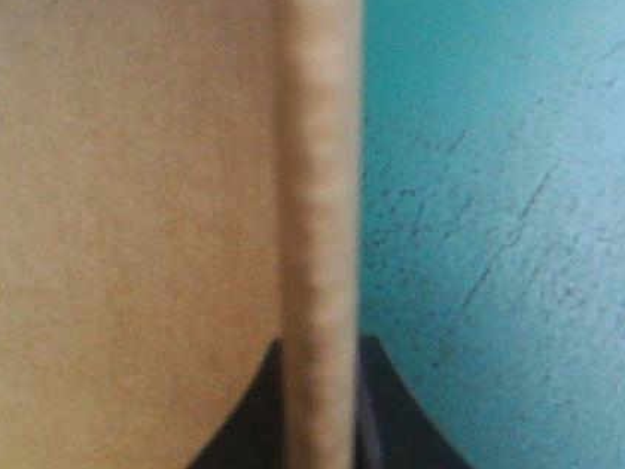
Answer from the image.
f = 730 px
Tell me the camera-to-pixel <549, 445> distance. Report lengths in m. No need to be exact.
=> 0.32 m
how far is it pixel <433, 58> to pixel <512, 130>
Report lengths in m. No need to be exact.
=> 0.06 m
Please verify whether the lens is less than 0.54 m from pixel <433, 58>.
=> yes
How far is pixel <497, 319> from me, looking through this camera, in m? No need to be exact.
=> 0.34 m
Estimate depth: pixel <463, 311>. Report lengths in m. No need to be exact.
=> 0.35 m
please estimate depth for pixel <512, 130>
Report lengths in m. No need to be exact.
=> 0.36 m
